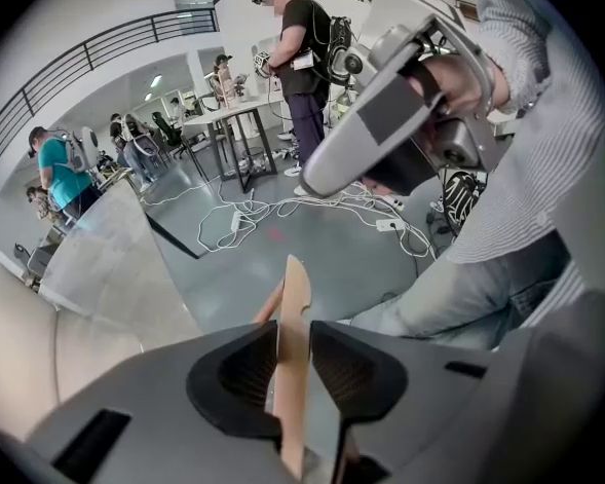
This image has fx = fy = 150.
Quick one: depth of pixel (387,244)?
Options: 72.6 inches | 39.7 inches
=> 39.7 inches
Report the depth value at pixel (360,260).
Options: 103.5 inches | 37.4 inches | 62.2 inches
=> 37.4 inches
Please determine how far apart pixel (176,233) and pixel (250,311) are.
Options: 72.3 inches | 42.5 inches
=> 42.5 inches
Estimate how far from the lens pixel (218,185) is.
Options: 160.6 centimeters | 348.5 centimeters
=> 160.6 centimeters
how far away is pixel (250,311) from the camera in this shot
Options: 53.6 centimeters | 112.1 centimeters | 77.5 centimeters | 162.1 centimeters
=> 77.5 centimeters
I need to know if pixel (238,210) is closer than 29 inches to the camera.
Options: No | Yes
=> No
